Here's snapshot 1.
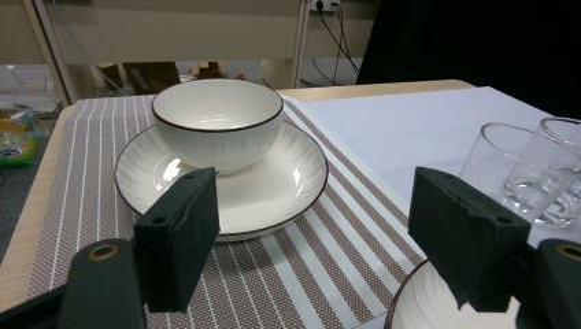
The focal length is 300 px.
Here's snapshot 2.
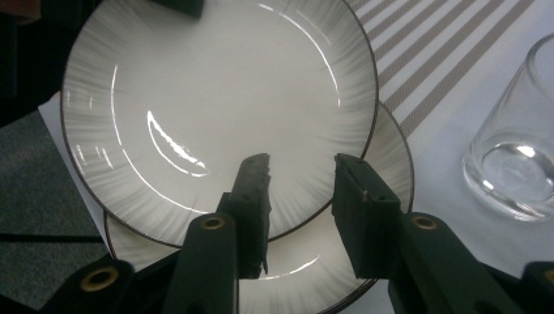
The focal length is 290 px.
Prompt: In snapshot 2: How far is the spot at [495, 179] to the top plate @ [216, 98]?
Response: It comes to 18.5 cm.

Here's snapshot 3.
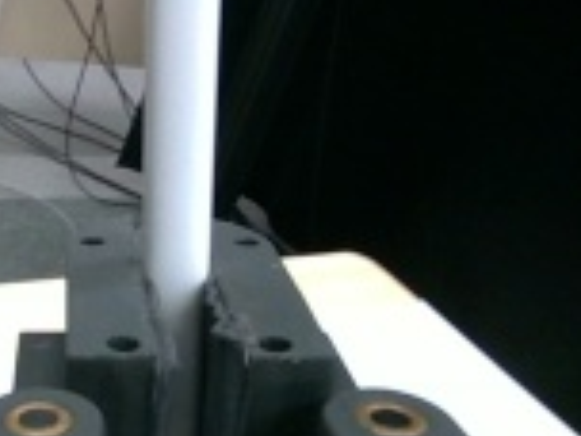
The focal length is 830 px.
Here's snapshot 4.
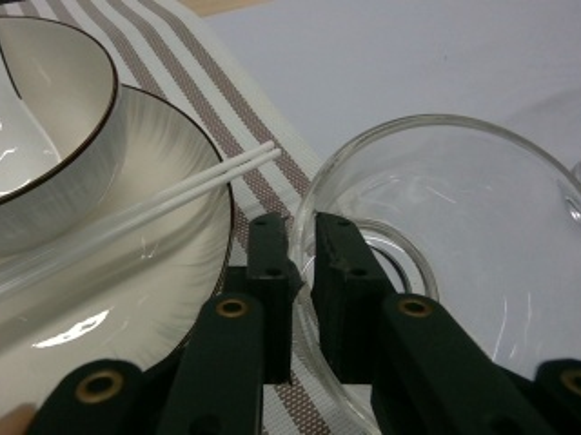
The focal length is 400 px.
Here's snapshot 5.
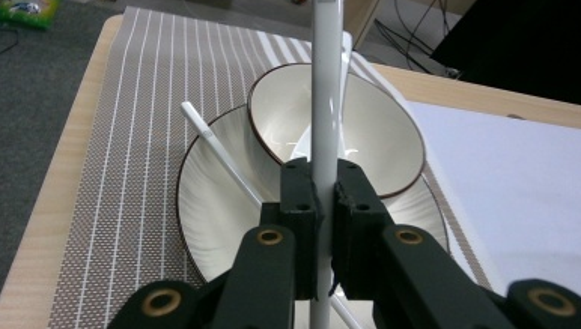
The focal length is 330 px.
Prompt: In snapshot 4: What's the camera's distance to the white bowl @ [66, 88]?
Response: Somewhere near 18.4 cm.

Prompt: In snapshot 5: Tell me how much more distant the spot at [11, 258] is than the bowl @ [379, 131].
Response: About 48.1 cm.

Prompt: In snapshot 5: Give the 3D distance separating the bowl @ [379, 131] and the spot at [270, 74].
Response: They're about 8.9 cm apart.

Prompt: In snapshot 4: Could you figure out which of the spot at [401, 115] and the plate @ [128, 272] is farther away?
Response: The farther one is the spot at [401, 115].

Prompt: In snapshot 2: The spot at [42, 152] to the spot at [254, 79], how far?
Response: Looks like 134.6 cm.

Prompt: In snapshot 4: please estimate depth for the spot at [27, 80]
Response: Maybe 18.0 cm.

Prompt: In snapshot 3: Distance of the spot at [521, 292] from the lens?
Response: It's 142.9 cm away.

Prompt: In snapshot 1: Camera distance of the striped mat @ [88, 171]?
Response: 28.6 cm from the camera.

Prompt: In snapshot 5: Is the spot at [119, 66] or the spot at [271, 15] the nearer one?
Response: The closer one is the spot at [119, 66].

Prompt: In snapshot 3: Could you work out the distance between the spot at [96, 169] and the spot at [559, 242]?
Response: approx 122.4 cm

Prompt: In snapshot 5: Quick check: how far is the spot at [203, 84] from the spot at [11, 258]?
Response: The distance is about 73.9 cm.

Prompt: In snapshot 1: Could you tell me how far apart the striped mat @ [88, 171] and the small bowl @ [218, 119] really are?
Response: I'd say 13.4 cm.

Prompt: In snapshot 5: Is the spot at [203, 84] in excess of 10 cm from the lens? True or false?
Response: true

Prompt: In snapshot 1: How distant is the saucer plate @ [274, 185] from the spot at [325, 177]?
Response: About 5.3 cm apart.

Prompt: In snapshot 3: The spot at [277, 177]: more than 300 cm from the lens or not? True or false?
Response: false

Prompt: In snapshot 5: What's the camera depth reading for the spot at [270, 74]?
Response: About 21.0 cm from the camera.

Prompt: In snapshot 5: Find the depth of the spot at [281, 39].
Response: I'd say 42.1 cm.

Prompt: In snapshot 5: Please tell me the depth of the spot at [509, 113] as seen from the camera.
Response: The spot at [509, 113] sits about 48.2 cm away.

